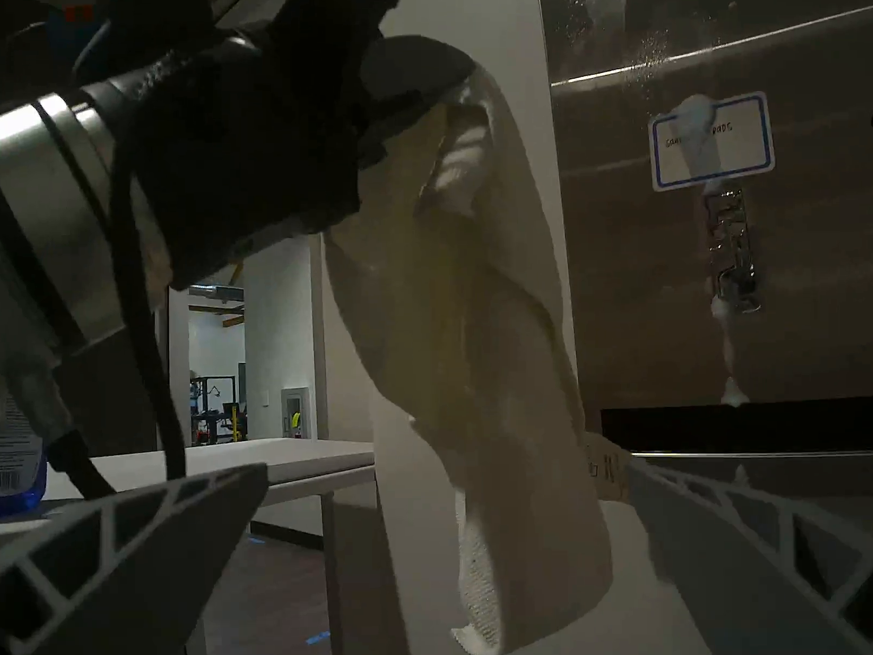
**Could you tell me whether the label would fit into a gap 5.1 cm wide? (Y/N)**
N

